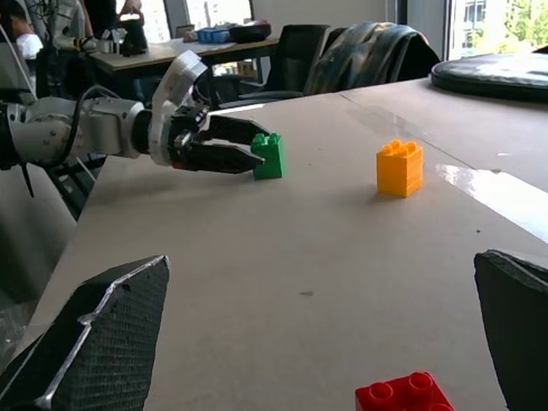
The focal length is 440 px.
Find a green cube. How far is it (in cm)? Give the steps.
Pixel: (265, 146)
Opposite edges: (265, 136), (270, 178)
Apparent size = sqrt((270 - 265)**2 + (178 - 136)**2) = 42 px
True size ~ 4.4 cm
Distance from the camera = focal length * true size / apparent size = 440 * 4.4 / 42 = 46.1 cm
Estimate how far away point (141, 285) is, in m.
0.086
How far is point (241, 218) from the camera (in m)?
0.385
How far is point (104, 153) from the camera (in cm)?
45.4
